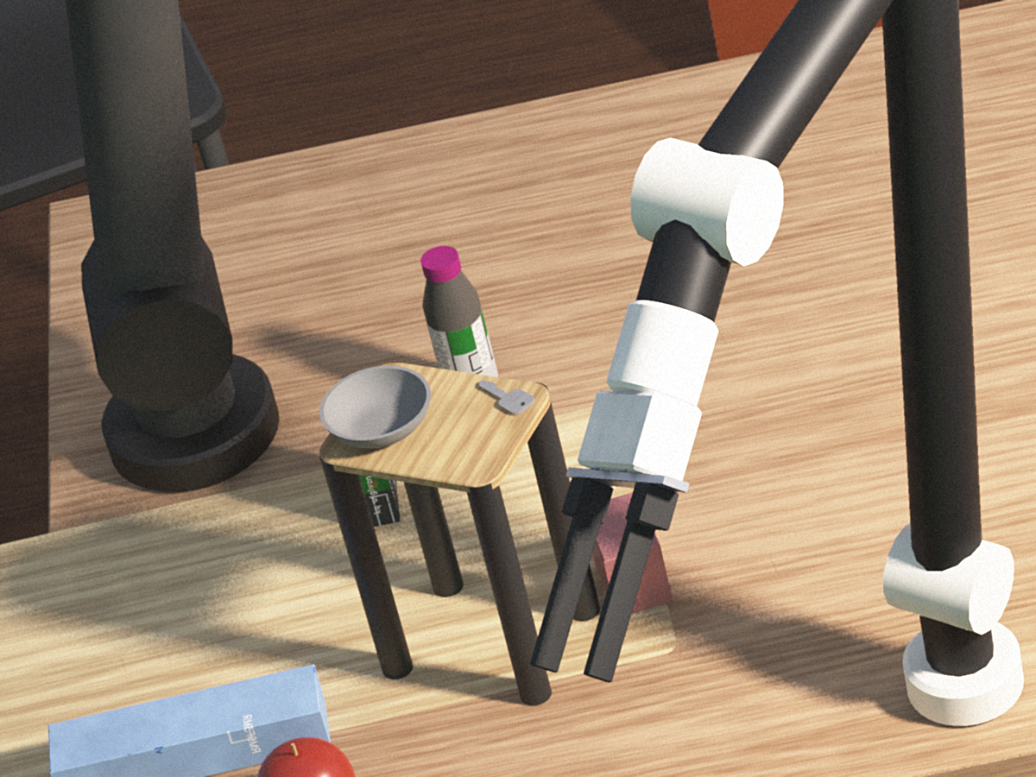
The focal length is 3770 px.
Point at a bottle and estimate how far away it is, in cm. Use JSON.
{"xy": [455, 315], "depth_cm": 294.3}
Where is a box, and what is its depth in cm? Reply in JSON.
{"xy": [193, 729], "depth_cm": 272.5}
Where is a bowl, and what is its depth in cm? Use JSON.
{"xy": [375, 406], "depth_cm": 268.1}
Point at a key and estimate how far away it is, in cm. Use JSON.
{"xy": [510, 400], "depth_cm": 265.9}
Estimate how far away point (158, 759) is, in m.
2.724
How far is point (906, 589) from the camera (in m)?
2.585
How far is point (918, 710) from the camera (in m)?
2.652
